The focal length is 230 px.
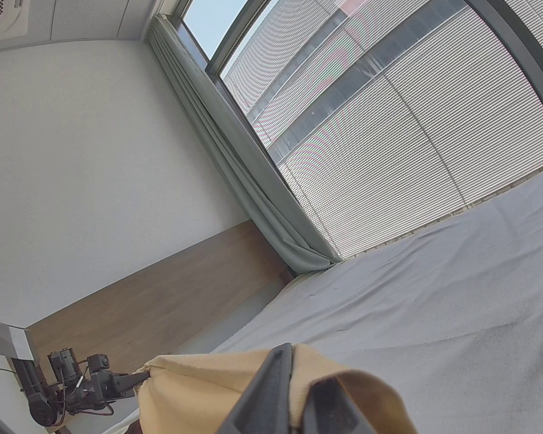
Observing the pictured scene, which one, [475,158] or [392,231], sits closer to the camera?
[475,158]

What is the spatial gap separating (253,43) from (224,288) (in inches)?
60.95

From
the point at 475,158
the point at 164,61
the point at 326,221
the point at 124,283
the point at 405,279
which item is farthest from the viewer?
the point at 164,61

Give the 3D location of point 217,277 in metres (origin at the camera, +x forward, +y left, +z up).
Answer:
(1.182, 0.287, -0.318)

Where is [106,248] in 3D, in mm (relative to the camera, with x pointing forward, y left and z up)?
(963, 788, -139)

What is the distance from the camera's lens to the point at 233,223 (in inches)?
55.27

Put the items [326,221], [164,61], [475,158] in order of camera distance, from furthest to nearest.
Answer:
[164,61]
[326,221]
[475,158]

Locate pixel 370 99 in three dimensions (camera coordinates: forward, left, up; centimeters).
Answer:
(96.5, -46.2, 56.7)

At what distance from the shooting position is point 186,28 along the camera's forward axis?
167.0 cm

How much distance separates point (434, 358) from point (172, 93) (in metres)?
2.080

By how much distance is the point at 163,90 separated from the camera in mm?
1579

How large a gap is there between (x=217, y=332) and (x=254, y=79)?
1.515m

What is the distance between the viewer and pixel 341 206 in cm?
120.5

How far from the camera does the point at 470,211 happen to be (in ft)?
2.229

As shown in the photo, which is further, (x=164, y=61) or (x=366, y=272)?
(x=164, y=61)

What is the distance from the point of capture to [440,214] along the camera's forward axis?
0.886 m

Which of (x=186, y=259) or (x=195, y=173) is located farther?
(x=195, y=173)

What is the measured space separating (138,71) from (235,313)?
6.233ft

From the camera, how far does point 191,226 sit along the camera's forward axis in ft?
4.157

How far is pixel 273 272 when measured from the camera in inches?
54.49

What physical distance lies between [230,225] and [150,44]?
6.153ft

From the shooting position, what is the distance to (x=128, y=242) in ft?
3.403

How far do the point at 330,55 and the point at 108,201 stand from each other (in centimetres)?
136.5
